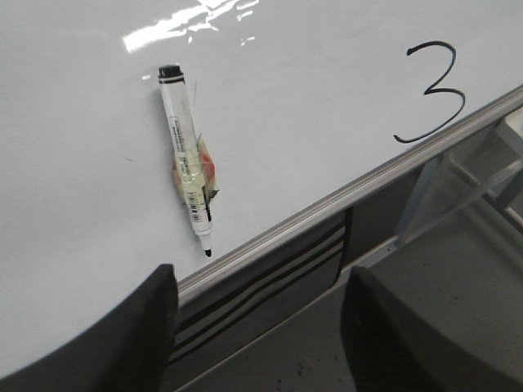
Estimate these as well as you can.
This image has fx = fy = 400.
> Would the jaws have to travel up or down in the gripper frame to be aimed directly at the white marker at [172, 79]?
up
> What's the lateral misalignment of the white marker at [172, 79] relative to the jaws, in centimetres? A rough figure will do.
left: 5
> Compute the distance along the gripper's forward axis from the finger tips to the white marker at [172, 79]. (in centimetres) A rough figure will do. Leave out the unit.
15
